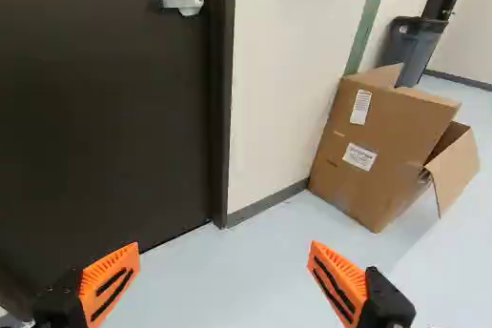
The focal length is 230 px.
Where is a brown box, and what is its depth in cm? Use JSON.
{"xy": [391, 139], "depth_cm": 100.2}
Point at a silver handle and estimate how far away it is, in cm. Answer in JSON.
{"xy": [188, 0], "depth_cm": 60.6}
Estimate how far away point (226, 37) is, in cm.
69.9
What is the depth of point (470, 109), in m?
2.548
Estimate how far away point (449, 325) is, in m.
0.829
